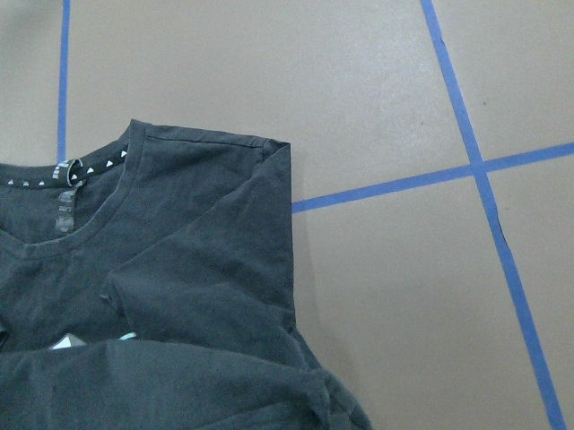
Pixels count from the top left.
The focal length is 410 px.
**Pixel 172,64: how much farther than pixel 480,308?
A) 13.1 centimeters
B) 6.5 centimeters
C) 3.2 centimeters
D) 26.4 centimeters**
A)

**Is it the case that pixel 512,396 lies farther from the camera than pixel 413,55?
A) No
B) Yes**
A)

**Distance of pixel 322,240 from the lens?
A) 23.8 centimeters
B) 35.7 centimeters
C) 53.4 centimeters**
B)

